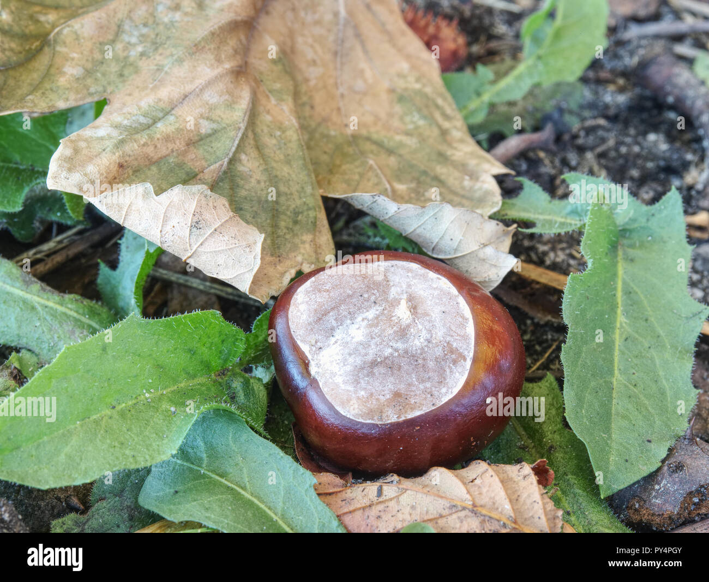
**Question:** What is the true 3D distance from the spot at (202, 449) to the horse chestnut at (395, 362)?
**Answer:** ~2.8 cm

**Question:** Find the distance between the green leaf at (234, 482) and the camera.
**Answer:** ~12.1 cm

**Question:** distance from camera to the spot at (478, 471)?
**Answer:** ~12.3 cm

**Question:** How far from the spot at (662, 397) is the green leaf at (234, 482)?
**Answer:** ~6.2 cm

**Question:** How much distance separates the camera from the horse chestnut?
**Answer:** ~12.2 cm

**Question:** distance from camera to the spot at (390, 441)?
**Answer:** ~12.1 cm

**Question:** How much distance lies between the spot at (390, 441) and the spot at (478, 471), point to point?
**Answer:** ~1.3 cm

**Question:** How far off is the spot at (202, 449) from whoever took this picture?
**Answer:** ~12.4 cm

